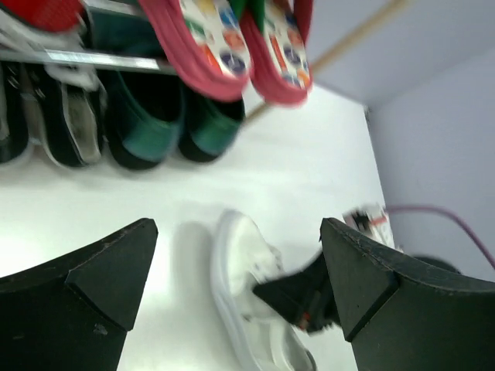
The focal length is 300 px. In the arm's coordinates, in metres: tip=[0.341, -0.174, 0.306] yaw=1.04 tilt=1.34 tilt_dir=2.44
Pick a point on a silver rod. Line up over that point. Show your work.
Silver rod: at (102, 61)
Spot straight below the gripper: (107, 278)
Gap right in the image ≈ -0.068 m
Gap up in the image ≈ 0.151 m
Image right, in the arm's axes = (cos(yaw), sin(yaw)) = (cos(1.04), sin(1.04)) = (0.506, 0.862)
Image up, in the arm's axes = (-sin(yaw), cos(yaw)) = (-0.862, 0.506)
Move = gap right × image right + gap up × image up = -0.068 × (0.506, 0.862) + 0.151 × (-0.862, 0.506) = (-0.165, 0.018) m
Target = tip + move = (0.341, -0.174) + (-0.165, 0.018) = (0.176, -0.156) m
Length of the move = √((-0.165)² + 0.018²) = 0.166 m
Lined up already (within 0.02 m)? 0.166 ≥ 0.02, so no
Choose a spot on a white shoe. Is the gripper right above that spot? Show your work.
White shoe: at (267, 344)
Spot straight below the gripper: (107, 278)
Gap right in the image ≈ 0.185 m
Gap up in the image ≈ -0.078 m
Image right, in the arm's axes = (cos(yaw), sin(yaw)) = (cos(1.04), sin(1.04)) = (0.506, 0.862)
Image up, in the arm's axes = (-sin(yaw), cos(yaw)) = (-0.862, 0.506)
Move = gap right × image right + gap up × image up = 0.185 × (0.506, 0.862) + (-0.078) × (-0.862, 0.506) = (0.161, 0.120) m
Target = tip + move = (0.341, -0.174) + (0.161, 0.120) = (0.502, -0.054) m
Length of the move = √(0.161² + 0.120²) = 0.201 m
Lined up (within 0.02 m)? 0.201 ≥ 0.02, so no
